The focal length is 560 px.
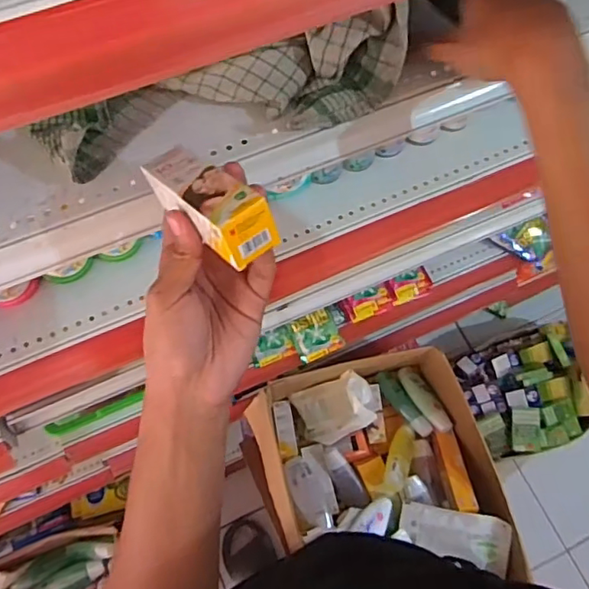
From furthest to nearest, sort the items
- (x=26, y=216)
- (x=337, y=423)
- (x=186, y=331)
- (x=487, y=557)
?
(x=337, y=423)
(x=487, y=557)
(x=26, y=216)
(x=186, y=331)

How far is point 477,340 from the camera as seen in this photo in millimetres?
1488

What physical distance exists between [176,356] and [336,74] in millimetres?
232

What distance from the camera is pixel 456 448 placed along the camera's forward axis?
3.143 ft

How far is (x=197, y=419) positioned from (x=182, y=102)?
243mm

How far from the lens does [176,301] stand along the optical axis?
327 millimetres

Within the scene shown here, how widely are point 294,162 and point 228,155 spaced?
53 millimetres

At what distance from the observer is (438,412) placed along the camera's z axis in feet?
3.259

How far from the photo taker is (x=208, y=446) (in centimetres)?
35.9

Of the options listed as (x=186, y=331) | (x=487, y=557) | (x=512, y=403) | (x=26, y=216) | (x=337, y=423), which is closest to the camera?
(x=186, y=331)

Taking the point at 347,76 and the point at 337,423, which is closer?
the point at 347,76

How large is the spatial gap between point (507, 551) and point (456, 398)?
237mm

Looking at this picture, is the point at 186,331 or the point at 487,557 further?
the point at 487,557

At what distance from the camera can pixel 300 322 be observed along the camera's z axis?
88.3 centimetres

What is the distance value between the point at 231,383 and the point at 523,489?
1.390 meters

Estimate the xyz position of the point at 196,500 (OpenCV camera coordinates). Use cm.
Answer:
(-6.4, 13.4, 36.4)

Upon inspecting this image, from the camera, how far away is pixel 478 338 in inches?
58.60

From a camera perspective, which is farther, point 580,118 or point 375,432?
point 375,432

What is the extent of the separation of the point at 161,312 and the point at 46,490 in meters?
0.922

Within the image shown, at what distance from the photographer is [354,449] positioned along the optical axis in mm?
999

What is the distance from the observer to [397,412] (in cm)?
102.0

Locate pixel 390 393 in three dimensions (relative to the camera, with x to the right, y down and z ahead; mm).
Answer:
(175, 179, 1019)

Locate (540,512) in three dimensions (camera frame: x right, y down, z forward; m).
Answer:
(0.635, 0.564, 1.462)
